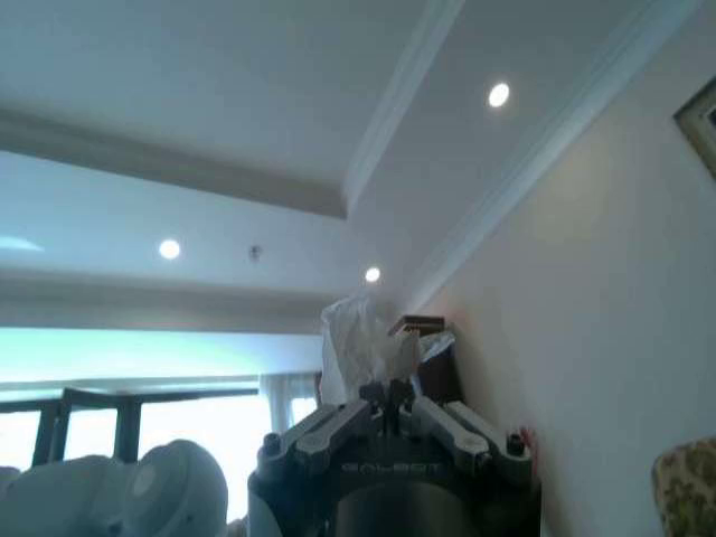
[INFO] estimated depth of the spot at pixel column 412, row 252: 10.1 feet
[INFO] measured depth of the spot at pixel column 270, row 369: 11.8 feet
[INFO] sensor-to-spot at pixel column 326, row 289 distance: 10.5 feet
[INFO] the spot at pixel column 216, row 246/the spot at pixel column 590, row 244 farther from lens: the spot at pixel column 216, row 246
